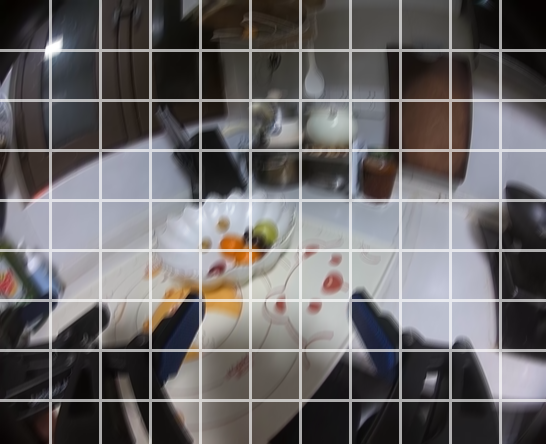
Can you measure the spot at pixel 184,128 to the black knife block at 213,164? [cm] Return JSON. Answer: {"result_cm": 19.8}
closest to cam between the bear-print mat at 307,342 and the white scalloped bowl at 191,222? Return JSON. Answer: {"result": "bear-print mat"}
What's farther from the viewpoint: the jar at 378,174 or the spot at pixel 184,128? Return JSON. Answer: {"result": "spot at pixel 184,128"}
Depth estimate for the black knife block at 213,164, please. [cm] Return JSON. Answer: {"result_cm": 54.9}
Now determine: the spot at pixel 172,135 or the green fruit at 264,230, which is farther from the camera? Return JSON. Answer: {"result": "spot at pixel 172,135"}
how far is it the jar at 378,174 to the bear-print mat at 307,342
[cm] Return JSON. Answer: {"result_cm": 45.5}
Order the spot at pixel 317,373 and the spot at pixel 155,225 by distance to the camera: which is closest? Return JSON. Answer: {"result": "spot at pixel 317,373"}
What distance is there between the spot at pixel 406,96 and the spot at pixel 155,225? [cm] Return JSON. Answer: {"result_cm": 83.7}
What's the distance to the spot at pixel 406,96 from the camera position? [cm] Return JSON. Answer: {"result_cm": 42.4}
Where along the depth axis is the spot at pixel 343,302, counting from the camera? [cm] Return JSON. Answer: {"result_cm": 29.1}
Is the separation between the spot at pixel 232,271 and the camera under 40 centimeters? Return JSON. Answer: {"result": true}
